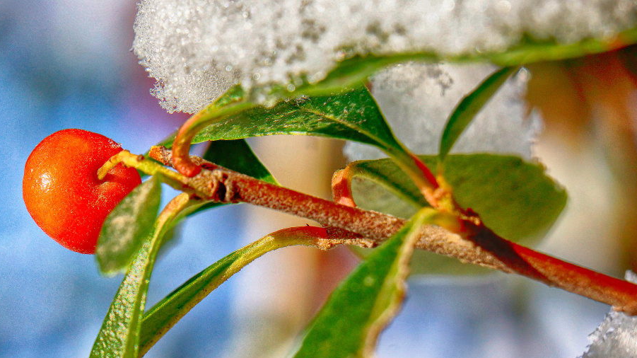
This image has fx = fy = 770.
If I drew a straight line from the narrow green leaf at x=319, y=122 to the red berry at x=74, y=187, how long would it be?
0.014 meters
